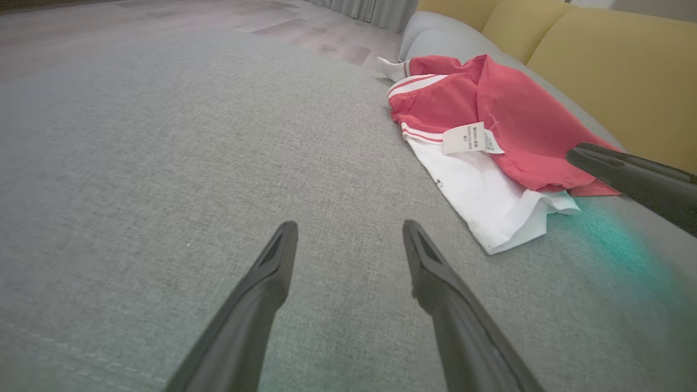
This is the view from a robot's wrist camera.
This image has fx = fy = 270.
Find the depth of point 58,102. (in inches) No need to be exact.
Somewhere near 7 inches.

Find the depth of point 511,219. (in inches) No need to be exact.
Somewhere near 7 inches.

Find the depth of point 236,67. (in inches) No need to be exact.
Somewhere near 11 inches.

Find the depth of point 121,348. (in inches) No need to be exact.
Somewhere near 4 inches.

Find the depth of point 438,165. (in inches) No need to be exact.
Somewhere near 9 inches.

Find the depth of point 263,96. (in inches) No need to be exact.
Somewhere near 9 inches.

